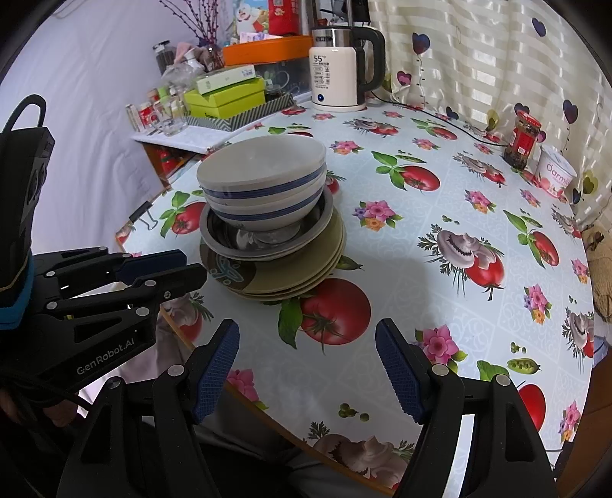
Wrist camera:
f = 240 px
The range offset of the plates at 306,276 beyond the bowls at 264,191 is 48 millimetres.
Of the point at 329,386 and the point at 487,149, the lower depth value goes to the point at 329,386.
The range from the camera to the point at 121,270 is 124 millimetres.
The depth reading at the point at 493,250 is 230 millimetres.
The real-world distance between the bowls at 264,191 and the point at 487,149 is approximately 569 millimetres.
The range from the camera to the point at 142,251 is 289 millimetres.
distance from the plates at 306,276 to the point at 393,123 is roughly 467 millimetres
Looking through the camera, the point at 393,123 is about 454 millimetres away.
